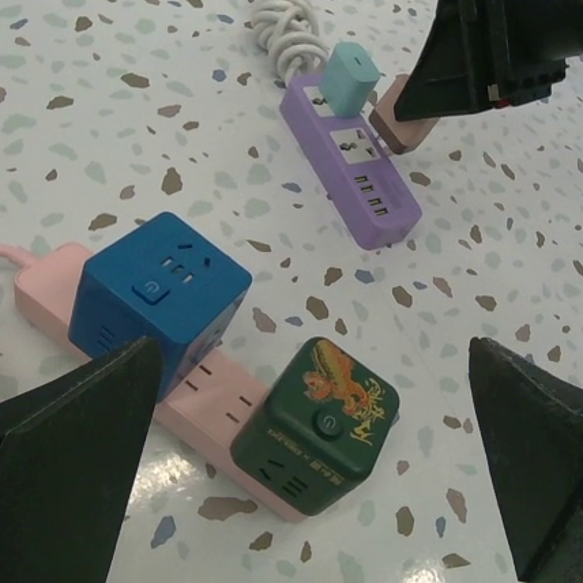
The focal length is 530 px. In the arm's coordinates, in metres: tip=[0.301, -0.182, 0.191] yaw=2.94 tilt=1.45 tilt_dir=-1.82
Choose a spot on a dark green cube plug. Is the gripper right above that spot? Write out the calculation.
Dark green cube plug: at (311, 443)
Where the gripper would land: (214, 484)
Error right in the picture ≈ 0.028 m
Error up in the picture ≈ 0.001 m
Picture right, in the arm's axes = (cos(yaw), sin(yaw)) = (cos(2.94), sin(2.94)) = (-0.980, 0.200)
Picture up, in the arm's axes = (-sin(yaw), cos(yaw)) = (-0.200, -0.980)
Move = error right × picture right + error up × picture up = 0.028 × (-0.980, 0.200) + 0.001 × (-0.200, -0.980) = (-0.028, 0.005) m
Target = tip + move = (0.301, -0.182) + (-0.028, 0.005) = (0.273, -0.177) m
Length of the move = √((-0.028)² + 0.005²) = 0.028 m
Lined up (within 0.02 m)? 0.028 ≥ 0.02, so no
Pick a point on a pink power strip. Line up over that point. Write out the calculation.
Pink power strip: at (207, 409)
Where the gripper would land: (214, 484)
Error right in the picture ≈ -0.011 m
Error up in the picture ≈ 0.030 m
Picture right, in the arm's axes = (cos(yaw), sin(yaw)) = (cos(2.94), sin(2.94)) = (-0.980, 0.200)
Picture up, in the arm's axes = (-sin(yaw), cos(yaw)) = (-0.200, -0.980)
Move = error right × picture right + error up × picture up = -0.011 × (-0.980, 0.200) + 0.030 × (-0.200, -0.980) = (0.005, -0.032) m
Target = tip + move = (0.301, -0.182) + (0.005, -0.032) = (0.306, -0.214) m
Length of the move = √(0.005² + (-0.032)²) = 0.032 m
Lined up to begin with (within 0.02 m)? 0.032 ≥ 0.02, so no
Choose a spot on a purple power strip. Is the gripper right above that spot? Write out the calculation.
Purple power strip: at (375, 200)
Where the gripper would land: (214, 484)
Error right in the picture ≈ 0.090 m
Error up in the picture ≈ 0.202 m
Picture right, in the arm's axes = (cos(yaw), sin(yaw)) = (cos(2.94), sin(2.94)) = (-0.980, 0.200)
Picture up, in the arm's axes = (-sin(yaw), cos(yaw)) = (-0.200, -0.980)
Move = error right × picture right + error up × picture up = 0.090 × (-0.980, 0.200) + 0.202 × (-0.200, -0.980) = (-0.129, -0.180) m
Target = tip + move = (0.301, -0.182) + (-0.129, -0.180) = (0.172, -0.362) m
Length of the move = √((-0.129)² + (-0.180)²) = 0.221 m
Lined up (within 0.02 m)? 0.221 ≥ 0.02, so no
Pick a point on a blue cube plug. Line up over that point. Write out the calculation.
Blue cube plug: at (350, 75)
Where the gripper would land: (214, 484)
Error right in the picture ≈ 0.056 m
Error up in the picture ≈ 0.282 m
Picture right, in the arm's axes = (cos(yaw), sin(yaw)) = (cos(2.94), sin(2.94)) = (-0.980, 0.200)
Picture up, in the arm's axes = (-sin(yaw), cos(yaw)) = (-0.200, -0.980)
Move = error right × picture right + error up × picture up = 0.056 × (-0.980, 0.200) + 0.282 × (-0.200, -0.980) = (-0.111, -0.265) m
Target = tip + move = (0.301, -0.182) + (-0.111, -0.265) = (0.190, -0.447) m
Length of the move = √((-0.111)² + (-0.265)²) = 0.287 m
Lined up to begin with (within 0.02 m)? 0.287 ≥ 0.02, so no
